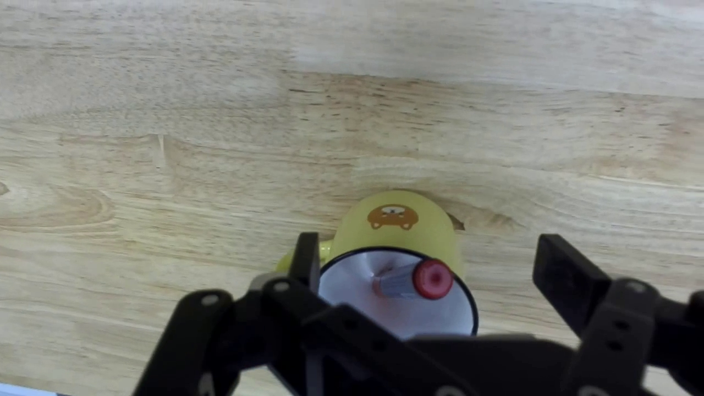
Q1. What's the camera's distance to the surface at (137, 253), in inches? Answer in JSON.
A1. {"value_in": 14.0}

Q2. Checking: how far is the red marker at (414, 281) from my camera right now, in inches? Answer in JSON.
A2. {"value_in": 7.3}

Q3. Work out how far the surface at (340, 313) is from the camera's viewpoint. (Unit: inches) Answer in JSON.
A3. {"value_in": 3.8}

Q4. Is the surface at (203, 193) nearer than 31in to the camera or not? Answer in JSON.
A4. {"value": true}

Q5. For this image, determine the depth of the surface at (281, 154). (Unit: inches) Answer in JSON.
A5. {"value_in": 11.4}

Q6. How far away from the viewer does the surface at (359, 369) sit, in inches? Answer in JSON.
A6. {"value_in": 3.1}

